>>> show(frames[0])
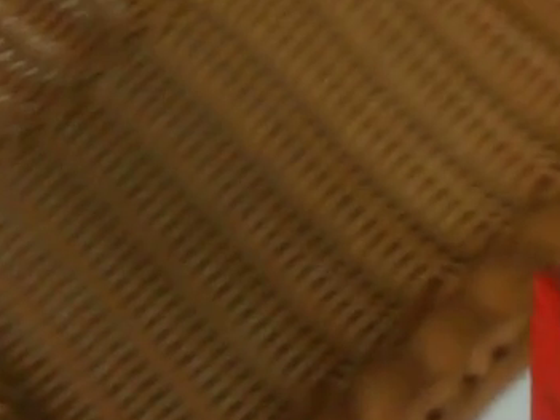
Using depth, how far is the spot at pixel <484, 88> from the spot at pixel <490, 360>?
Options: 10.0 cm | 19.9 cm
10.0 cm
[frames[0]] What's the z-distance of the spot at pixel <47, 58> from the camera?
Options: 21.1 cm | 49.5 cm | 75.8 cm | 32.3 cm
32.3 cm
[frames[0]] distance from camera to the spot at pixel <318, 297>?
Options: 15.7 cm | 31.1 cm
31.1 cm
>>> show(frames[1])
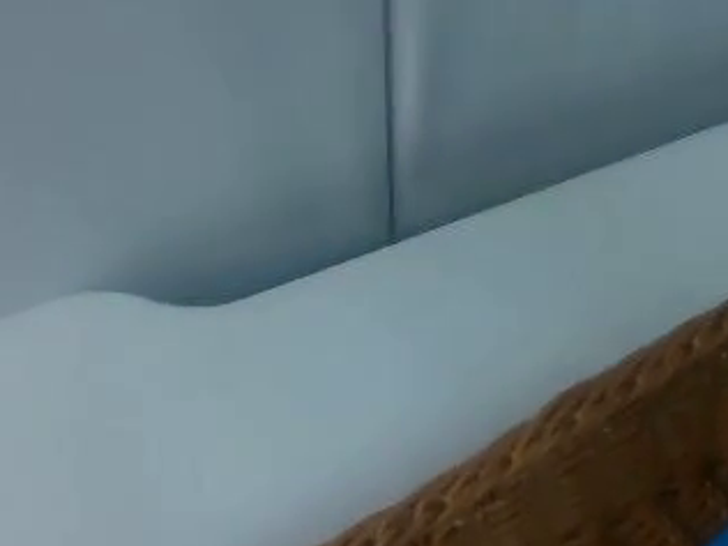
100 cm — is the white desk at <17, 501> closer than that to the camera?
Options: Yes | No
Yes
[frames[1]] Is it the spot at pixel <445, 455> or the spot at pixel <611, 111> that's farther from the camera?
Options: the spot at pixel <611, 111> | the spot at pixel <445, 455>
the spot at pixel <611, 111>
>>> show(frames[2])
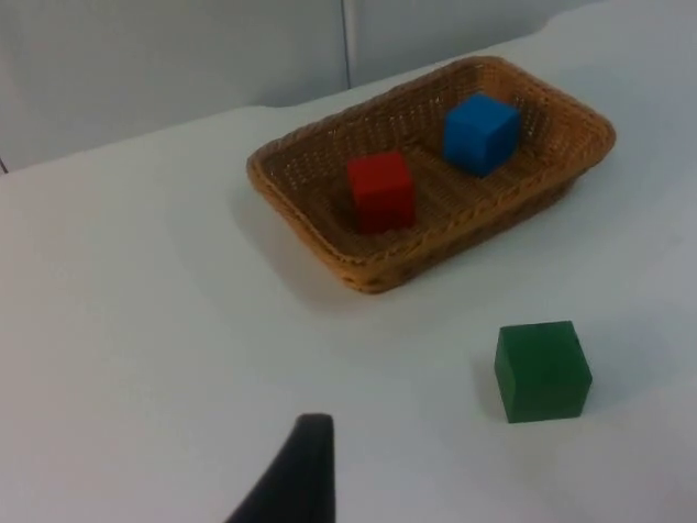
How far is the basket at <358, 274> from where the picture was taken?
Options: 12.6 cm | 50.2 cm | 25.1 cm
50.2 cm
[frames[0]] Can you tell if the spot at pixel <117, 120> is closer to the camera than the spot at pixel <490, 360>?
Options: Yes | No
No
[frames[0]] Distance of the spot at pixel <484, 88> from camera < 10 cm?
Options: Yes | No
No
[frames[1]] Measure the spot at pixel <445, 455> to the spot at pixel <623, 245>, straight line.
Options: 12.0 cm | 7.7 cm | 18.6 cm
12.0 cm
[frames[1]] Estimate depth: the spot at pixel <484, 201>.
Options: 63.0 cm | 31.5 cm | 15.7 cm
63.0 cm
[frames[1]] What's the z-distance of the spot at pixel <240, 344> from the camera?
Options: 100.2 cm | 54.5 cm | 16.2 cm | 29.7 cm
54.5 cm
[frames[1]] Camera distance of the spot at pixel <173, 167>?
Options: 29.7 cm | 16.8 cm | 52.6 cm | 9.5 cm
52.6 cm
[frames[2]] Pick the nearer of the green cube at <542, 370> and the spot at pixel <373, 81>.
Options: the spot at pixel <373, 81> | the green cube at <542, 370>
the green cube at <542, 370>
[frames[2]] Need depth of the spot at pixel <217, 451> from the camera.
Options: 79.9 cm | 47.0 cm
47.0 cm
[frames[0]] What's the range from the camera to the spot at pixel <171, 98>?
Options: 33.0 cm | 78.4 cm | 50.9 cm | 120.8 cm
33.0 cm
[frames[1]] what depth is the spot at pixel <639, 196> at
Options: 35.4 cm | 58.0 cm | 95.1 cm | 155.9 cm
58.0 cm
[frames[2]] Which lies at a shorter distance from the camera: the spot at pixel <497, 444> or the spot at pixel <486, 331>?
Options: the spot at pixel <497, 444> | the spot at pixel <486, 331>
the spot at pixel <497, 444>
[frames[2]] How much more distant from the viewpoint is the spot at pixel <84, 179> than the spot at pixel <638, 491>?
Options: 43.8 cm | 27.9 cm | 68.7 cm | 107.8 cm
27.9 cm
